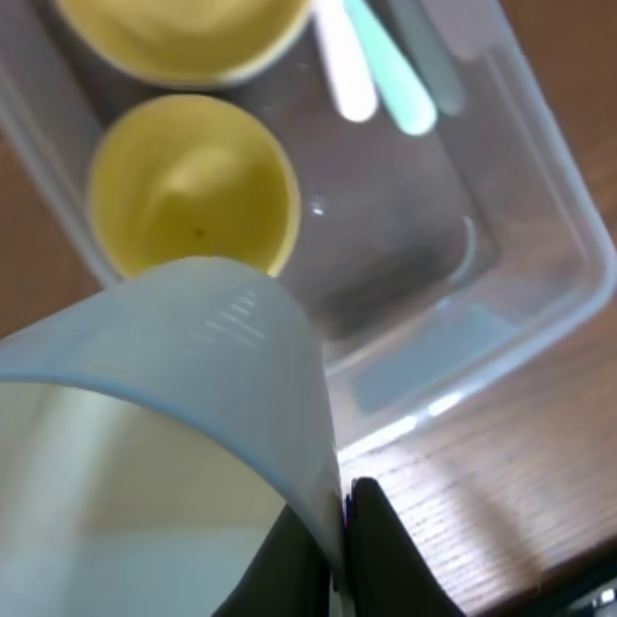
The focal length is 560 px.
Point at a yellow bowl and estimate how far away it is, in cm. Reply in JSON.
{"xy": [194, 189], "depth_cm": 27.8}
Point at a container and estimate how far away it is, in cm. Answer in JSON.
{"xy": [453, 266], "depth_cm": 32.4}
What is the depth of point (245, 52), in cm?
26.9
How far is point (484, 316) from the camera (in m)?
0.282
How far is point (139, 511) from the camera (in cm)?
13.7
